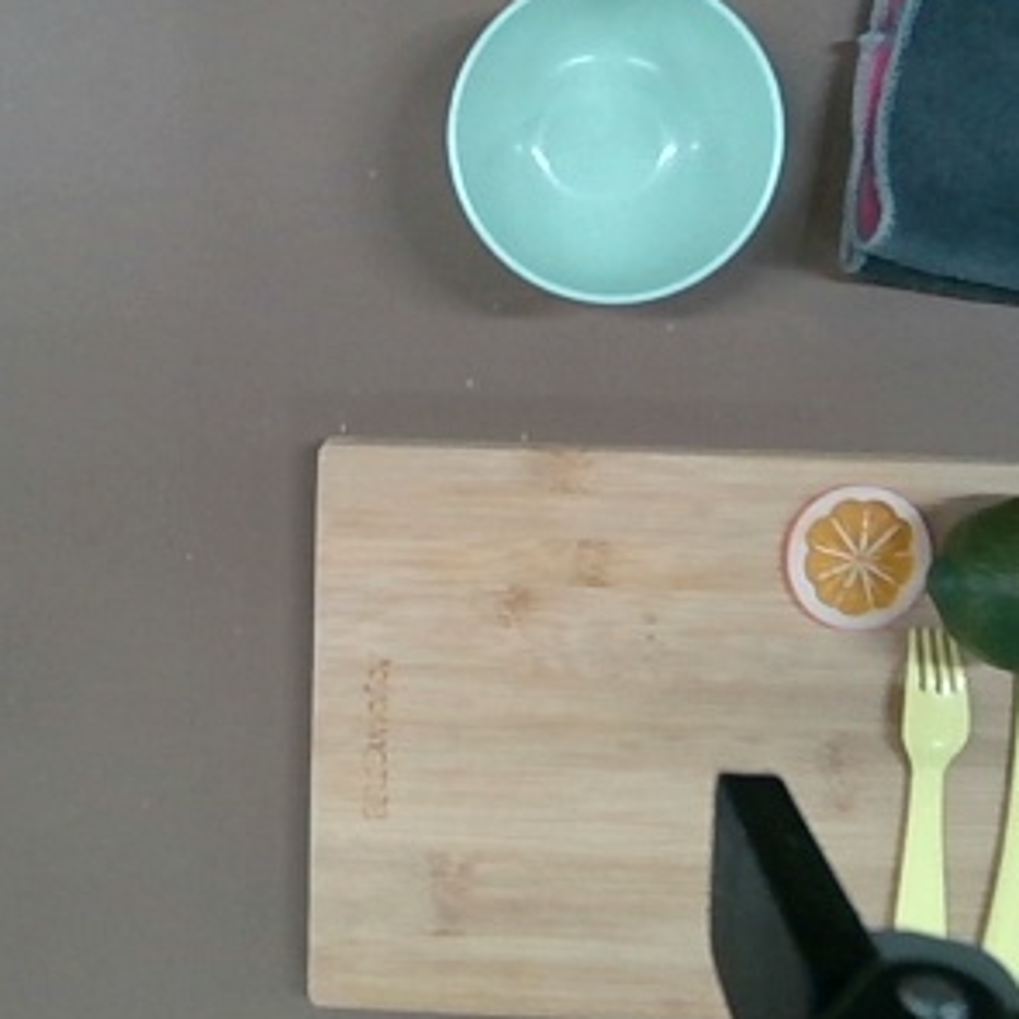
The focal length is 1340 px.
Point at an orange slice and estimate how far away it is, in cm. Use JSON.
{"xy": [861, 550], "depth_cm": 52.3}
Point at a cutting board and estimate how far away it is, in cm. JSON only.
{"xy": [568, 637], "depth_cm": 53.4}
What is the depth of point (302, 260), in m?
0.540
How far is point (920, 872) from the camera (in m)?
0.535
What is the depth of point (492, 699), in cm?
53.8
